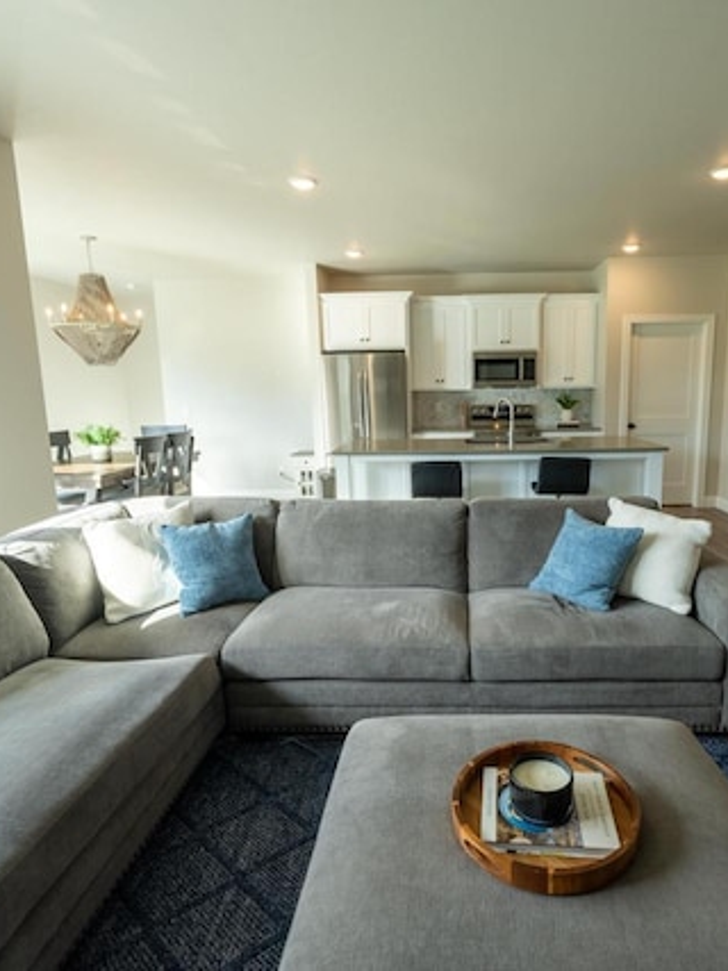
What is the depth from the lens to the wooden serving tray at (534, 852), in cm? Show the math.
Edge pixels: (451, 818), (642, 819)
True size across the line of sight ≈ 35.8 cm
Apparent size = √((642 - 451)² + (819 - 818)²) = 191 px
Focal length ≈ 550 px
Depth = focal length × true size / apparent size = 550 × 35.8 / 191 = 103.1 cm
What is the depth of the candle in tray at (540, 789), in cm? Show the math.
Edge pixels: (540, 751), (540, 826)
True size across the line of sight ≈ 15.2 cm
Apparent size = 826 - 751 = 75 px
Depth = focal length × true size / apparent size = 550 × 15.2 / 75 = 111.5 cm
